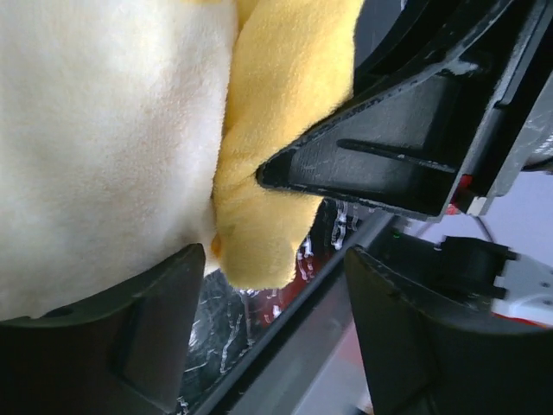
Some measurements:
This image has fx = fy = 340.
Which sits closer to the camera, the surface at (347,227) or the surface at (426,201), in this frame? The surface at (426,201) is closest.
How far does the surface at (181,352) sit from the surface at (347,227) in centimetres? About 25.5 centimeters.
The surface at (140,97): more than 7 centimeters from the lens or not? Yes.
